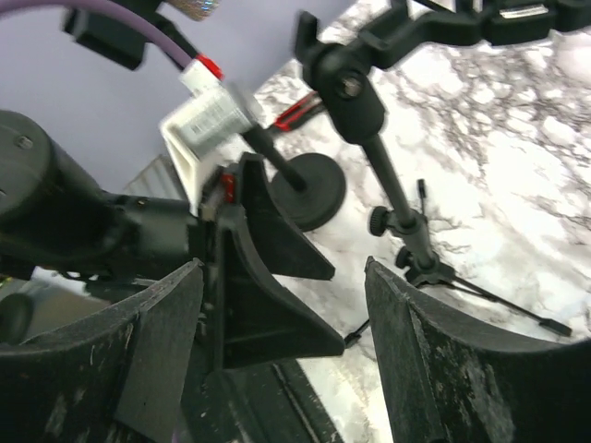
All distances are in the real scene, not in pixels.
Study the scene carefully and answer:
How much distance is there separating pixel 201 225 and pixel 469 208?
0.963 ft

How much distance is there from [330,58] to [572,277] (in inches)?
12.58

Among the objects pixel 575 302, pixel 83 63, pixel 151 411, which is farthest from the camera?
pixel 83 63

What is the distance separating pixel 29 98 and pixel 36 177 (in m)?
0.446

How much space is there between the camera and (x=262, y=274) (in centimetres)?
20.1

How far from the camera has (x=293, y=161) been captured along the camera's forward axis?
0.492m

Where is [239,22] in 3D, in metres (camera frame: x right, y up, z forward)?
(-0.091, 0.314, 0.562)

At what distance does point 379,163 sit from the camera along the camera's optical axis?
0.579 feet

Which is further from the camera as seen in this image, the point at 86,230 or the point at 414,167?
the point at 414,167

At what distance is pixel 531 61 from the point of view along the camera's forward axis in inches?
16.30

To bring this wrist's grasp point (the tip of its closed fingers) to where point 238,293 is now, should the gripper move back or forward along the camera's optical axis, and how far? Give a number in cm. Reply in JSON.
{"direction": "forward", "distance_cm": 5.7}

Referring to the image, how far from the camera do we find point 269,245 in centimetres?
30.1

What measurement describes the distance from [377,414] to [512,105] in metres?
0.361

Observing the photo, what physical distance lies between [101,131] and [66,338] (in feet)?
1.925

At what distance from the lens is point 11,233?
0.164m

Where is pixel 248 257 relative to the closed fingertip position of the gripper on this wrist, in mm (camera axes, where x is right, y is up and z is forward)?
(-20, 2, 41)

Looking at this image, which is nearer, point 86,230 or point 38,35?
point 86,230

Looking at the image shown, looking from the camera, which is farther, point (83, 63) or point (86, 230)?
point (83, 63)

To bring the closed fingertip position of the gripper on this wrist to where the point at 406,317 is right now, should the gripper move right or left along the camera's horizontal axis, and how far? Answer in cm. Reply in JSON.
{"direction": "right", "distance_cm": 3.3}

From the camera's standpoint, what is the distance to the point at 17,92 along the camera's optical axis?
0.481 metres

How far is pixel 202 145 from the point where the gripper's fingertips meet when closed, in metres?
0.090

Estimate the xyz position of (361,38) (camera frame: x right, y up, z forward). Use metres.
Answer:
(0.022, 0.065, 0.126)

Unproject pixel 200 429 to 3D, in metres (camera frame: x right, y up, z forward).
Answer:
(-0.112, -0.237, 0.413)

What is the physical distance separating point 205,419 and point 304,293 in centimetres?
18.5

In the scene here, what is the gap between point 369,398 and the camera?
0.352 meters

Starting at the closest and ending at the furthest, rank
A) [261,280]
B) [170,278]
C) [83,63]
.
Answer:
[170,278]
[261,280]
[83,63]

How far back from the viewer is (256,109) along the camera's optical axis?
20.2cm
